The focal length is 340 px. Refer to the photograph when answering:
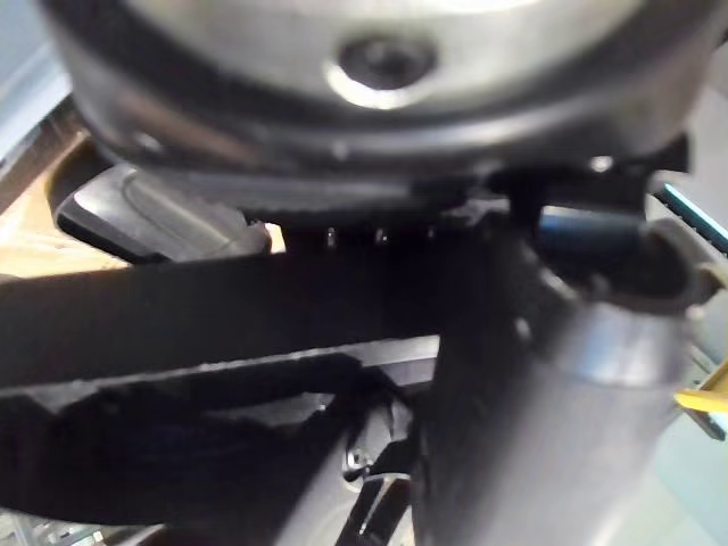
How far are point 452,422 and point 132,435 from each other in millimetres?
102

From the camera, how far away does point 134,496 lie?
0.099 metres

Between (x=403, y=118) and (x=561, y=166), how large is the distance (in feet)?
0.077

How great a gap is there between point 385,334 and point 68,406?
0.322ft

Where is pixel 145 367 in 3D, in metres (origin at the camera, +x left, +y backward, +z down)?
(0.060, -0.087, 0.019)

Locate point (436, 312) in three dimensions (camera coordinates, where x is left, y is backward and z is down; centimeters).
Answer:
(-1.3, -8.0, 0.5)

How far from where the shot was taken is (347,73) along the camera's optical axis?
0.138ft

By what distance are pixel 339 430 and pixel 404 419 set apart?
0.92 inches

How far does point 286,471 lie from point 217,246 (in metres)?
0.449

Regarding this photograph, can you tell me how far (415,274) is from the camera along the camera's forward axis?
0.300 feet

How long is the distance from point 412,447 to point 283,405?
4.3 centimetres

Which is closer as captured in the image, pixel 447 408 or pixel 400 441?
pixel 447 408

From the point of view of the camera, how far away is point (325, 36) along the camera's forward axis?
0.039m

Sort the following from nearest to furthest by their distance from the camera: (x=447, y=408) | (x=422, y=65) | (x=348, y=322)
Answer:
(x=422, y=65)
(x=447, y=408)
(x=348, y=322)

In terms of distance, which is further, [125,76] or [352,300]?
[352,300]

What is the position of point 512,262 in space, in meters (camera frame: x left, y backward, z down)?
(-0.019, -0.049, -0.004)

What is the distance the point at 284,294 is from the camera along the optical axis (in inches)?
3.70

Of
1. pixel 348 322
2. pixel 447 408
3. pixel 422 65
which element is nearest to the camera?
pixel 422 65

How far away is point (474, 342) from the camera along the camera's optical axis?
5.6 centimetres

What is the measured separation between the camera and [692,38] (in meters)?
0.036

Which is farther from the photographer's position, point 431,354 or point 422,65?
point 431,354

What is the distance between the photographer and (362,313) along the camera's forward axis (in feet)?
0.297

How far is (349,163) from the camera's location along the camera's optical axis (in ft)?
0.158
